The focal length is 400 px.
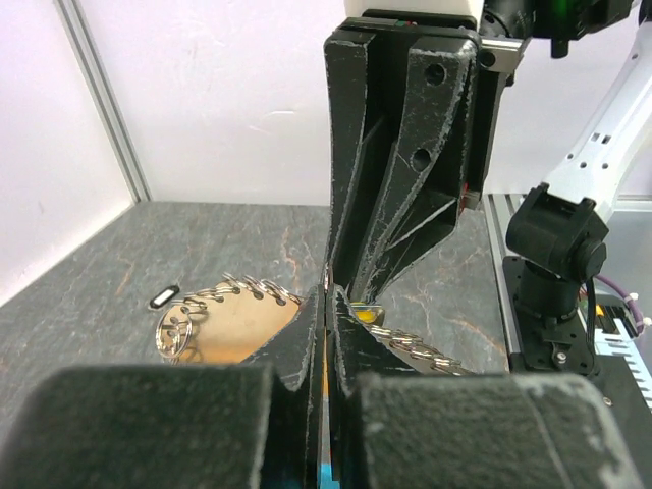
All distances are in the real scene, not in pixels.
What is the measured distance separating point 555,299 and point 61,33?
2.876 ft

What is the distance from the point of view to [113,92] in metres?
0.778

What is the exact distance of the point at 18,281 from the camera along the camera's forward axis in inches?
24.89

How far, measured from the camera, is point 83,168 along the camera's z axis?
75.4 cm

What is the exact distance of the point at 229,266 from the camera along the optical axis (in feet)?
2.035

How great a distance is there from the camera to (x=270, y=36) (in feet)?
2.160

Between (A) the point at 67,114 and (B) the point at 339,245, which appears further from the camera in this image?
(A) the point at 67,114

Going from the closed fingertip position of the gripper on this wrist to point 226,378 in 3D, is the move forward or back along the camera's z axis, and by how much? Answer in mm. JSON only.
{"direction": "back", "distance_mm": 116}

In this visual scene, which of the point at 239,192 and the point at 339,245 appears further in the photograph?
the point at 239,192

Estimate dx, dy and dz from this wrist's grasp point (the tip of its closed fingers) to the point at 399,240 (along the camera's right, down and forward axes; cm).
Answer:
(3.3, -2.1, 3.8)

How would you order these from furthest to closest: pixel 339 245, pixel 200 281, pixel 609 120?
pixel 200 281 → pixel 609 120 → pixel 339 245

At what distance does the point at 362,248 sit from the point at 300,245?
1.571 feet

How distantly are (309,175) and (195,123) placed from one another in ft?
0.803

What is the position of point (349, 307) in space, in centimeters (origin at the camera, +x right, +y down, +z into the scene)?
(0.6, 1.9, 12.4)

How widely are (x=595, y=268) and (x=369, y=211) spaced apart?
323 millimetres

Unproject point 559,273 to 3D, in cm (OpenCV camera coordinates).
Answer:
(22.8, 2.8, 39.7)

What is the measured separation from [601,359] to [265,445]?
0.485m

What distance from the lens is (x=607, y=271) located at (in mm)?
533

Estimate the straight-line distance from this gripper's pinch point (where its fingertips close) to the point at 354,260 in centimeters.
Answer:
4.6

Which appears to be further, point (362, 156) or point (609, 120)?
point (609, 120)

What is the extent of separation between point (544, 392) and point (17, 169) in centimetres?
80.7

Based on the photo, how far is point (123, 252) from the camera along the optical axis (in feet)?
2.244

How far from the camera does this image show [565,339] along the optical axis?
0.424 metres

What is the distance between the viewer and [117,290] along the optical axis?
0.594 meters

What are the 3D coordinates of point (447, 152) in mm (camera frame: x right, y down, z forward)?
(52, -42, 179)

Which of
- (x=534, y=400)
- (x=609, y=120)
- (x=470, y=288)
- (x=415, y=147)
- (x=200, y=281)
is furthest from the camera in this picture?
(x=200, y=281)

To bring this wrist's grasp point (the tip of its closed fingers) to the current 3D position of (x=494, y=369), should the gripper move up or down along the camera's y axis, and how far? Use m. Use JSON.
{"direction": "down", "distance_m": 0.112}
